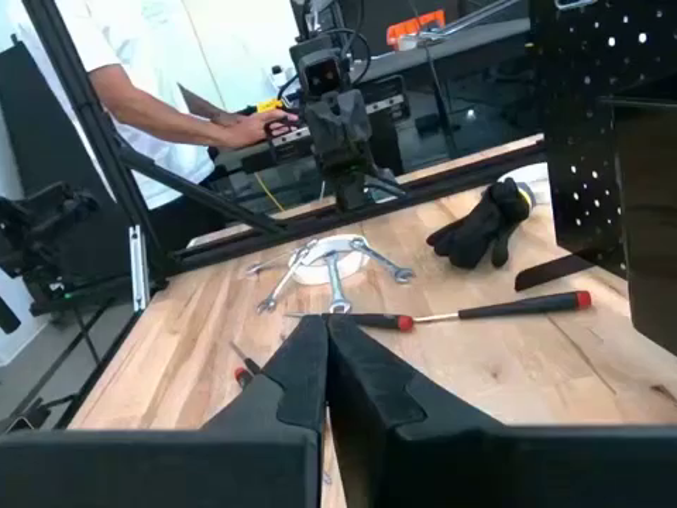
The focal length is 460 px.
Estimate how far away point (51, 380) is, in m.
2.338
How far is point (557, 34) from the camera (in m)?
0.355
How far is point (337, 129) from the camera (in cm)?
53.4
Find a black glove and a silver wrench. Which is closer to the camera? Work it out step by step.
Black glove: at (463, 240), depth ≈ 50.1 cm
Silver wrench: at (404, 274), depth ≈ 55.4 cm
Compare the depths: 50.1 < 55.4
Closer to the camera: black glove
